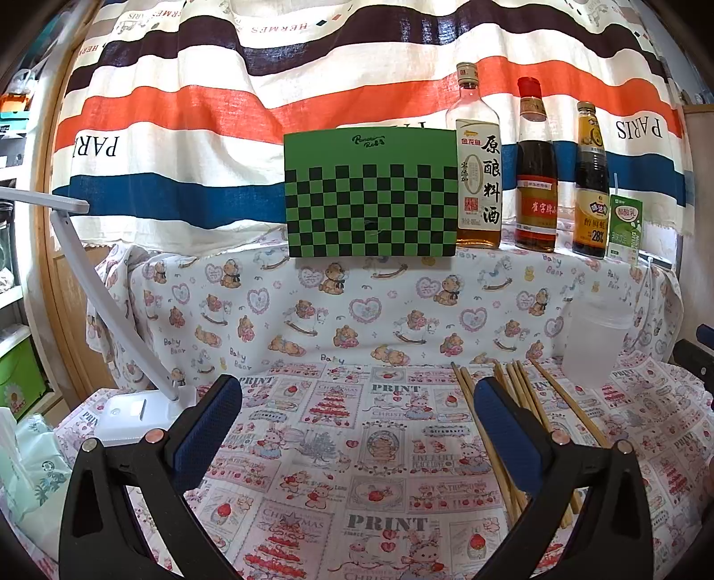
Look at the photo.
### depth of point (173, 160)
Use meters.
0.278

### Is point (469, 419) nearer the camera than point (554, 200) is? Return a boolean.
True

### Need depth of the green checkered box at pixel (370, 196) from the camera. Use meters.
0.252

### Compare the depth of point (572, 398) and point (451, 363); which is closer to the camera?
point (572, 398)

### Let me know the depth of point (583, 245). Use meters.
0.291

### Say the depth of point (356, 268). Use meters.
0.299

